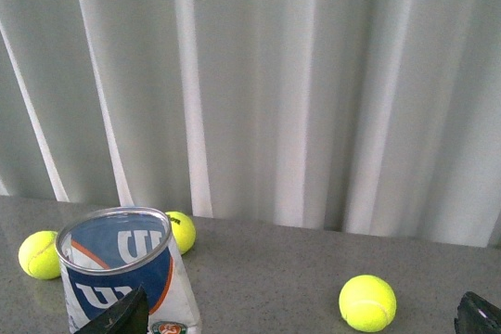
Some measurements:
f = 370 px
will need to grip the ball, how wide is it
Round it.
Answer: 7 cm
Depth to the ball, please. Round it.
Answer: 42 cm
